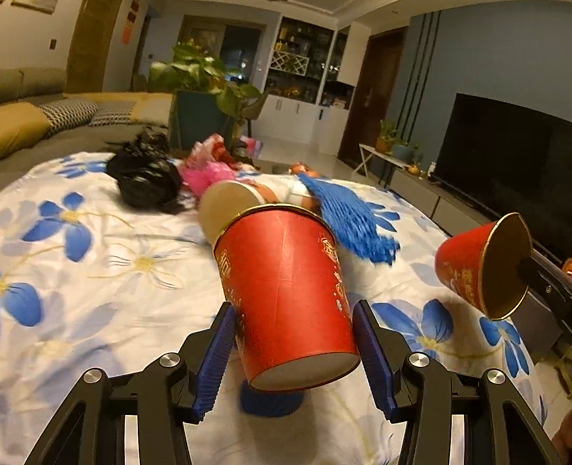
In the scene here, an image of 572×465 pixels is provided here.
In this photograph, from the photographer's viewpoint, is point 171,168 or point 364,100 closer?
point 171,168

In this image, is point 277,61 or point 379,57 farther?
point 277,61

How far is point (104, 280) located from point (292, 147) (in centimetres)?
429.2

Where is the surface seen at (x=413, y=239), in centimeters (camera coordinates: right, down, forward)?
(16.9, 0.8, 33.8)

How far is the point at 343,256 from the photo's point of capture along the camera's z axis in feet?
0.949

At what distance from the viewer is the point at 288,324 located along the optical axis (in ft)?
0.333

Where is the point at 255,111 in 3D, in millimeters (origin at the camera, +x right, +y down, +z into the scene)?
(-420, -1611, 3420)

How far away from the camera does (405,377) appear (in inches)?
2.60

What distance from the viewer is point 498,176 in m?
1.494

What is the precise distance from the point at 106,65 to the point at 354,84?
3.777 m

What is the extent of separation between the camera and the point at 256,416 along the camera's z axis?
12.8 cm

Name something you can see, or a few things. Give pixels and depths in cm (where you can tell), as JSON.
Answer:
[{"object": "pink wrapper", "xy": [204, 175], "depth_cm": 29.2}, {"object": "red cup", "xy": [289, 292], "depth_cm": 11.0}, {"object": "flower-printed cloth", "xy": [51, 242]}, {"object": "pale cup", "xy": [226, 208], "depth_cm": 24.7}, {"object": "crumpled black bag", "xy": [143, 175], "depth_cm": 27.5}]

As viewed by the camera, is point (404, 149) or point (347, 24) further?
point (347, 24)

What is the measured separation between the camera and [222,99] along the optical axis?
1.750 ft

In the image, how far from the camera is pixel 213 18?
3.666m

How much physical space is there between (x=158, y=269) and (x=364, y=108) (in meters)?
4.301

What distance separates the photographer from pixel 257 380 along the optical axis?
0.100 metres

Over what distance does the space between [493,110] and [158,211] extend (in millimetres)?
2267
